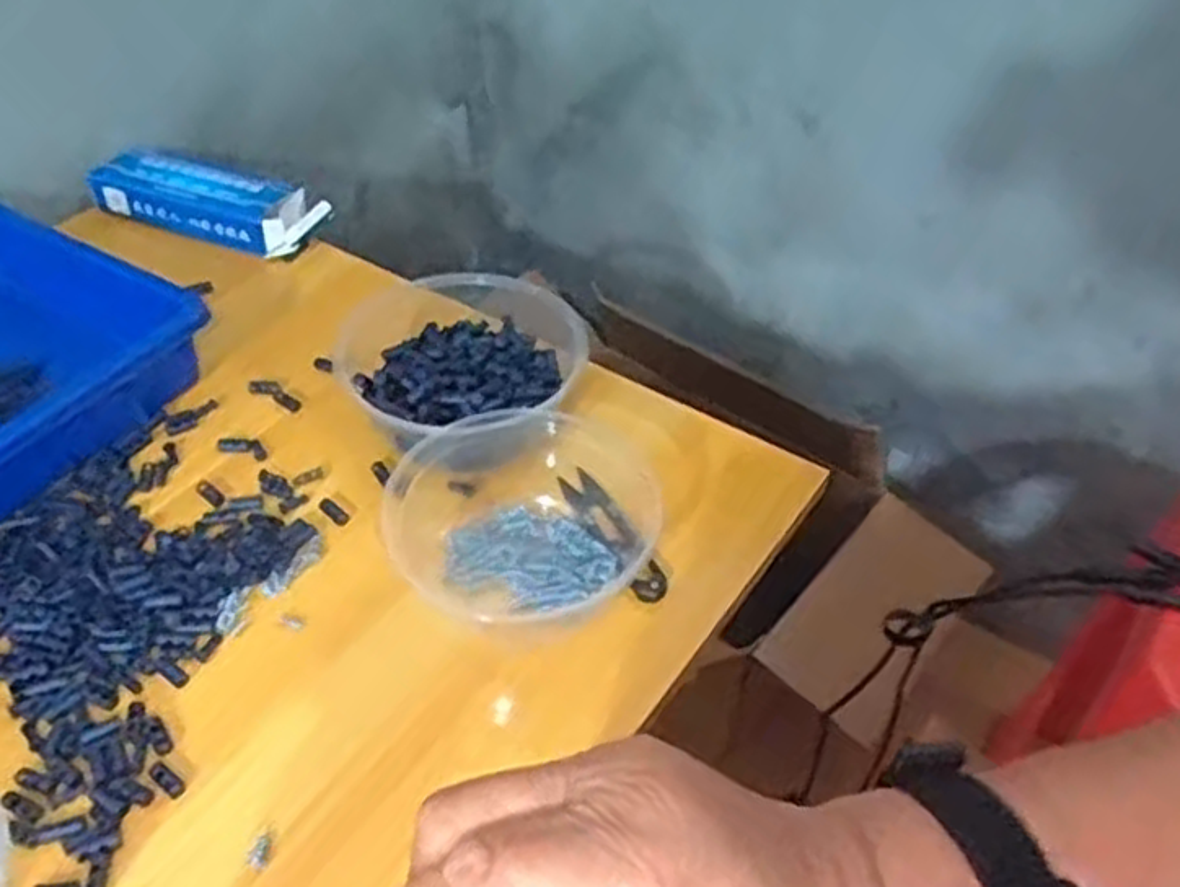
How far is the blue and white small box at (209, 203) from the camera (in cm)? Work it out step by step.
Edge pixels: (92, 170), (314, 230)
True size ≈ 17.3 cm
Size in pixels = sqrt((314 - 92)^2 + (230 - 170)^2) = 230 px
Focal length ≈ 1050 px
Depth = focal length * true size / size in pixels = 1050 * 17.3 / 230 = 79.0 cm
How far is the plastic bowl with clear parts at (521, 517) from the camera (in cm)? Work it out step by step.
Edge pixels: (380, 517), (662, 517)
True size ≈ 14.7 cm
Size in pixels = 662 - 380 = 282 px
Depth = focal length * true size / size in pixels = 1050 * 14.7 / 282 = 54.7 cm
